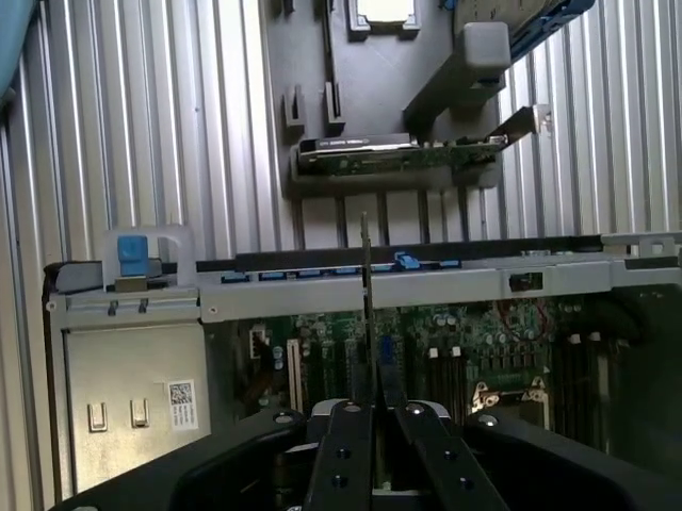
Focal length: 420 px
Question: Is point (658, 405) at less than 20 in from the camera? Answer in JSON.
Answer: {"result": true}

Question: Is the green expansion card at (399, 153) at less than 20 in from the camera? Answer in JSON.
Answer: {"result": true}

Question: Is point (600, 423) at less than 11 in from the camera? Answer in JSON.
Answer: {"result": false}

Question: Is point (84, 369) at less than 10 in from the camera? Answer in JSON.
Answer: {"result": true}

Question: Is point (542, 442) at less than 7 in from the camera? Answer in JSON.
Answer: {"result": true}

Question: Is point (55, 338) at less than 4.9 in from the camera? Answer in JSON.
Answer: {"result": false}

